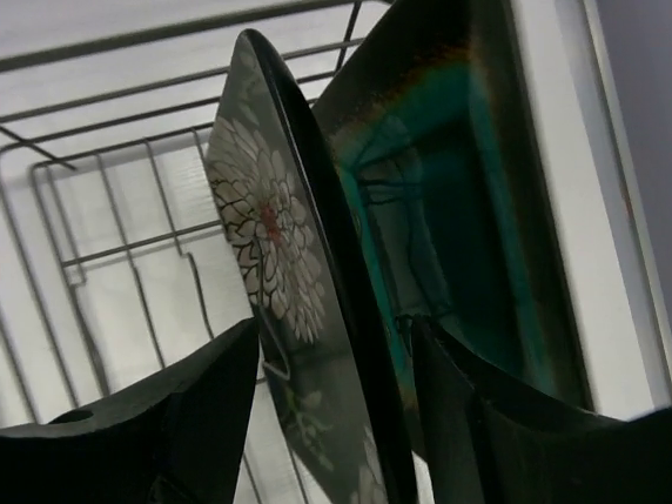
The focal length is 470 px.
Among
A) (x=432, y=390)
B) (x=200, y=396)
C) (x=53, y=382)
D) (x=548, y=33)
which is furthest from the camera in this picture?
(x=548, y=33)

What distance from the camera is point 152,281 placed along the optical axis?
1.050 ft

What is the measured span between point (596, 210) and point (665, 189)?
0.205 feet

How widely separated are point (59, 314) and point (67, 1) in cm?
20.5

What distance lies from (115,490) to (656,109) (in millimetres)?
445

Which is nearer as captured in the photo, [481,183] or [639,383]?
[481,183]

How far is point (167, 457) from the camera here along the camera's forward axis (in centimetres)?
7.7

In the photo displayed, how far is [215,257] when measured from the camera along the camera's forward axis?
0.327m

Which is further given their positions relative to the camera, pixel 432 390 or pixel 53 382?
pixel 53 382

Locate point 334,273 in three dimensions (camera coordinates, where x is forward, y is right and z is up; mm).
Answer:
(126, 0, -6)

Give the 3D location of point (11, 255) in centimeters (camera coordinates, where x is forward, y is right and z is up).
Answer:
(30.5, -21.1, -0.2)

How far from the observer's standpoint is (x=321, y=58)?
1.107ft

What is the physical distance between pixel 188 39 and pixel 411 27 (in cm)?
21.3

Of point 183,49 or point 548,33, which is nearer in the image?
point 183,49

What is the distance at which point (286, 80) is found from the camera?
0.135m

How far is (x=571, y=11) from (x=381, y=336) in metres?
0.380

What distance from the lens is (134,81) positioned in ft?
1.042

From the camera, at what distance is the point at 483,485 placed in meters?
0.069

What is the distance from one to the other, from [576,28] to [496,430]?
0.417m

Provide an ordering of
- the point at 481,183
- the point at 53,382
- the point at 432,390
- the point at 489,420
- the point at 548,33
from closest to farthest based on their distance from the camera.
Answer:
the point at 489,420
the point at 432,390
the point at 481,183
the point at 53,382
the point at 548,33

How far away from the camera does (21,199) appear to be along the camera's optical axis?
0.306 m

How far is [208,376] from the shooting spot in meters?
0.099

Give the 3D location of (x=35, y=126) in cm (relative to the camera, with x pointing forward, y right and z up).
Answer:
(30.8, -19.5, 8.2)
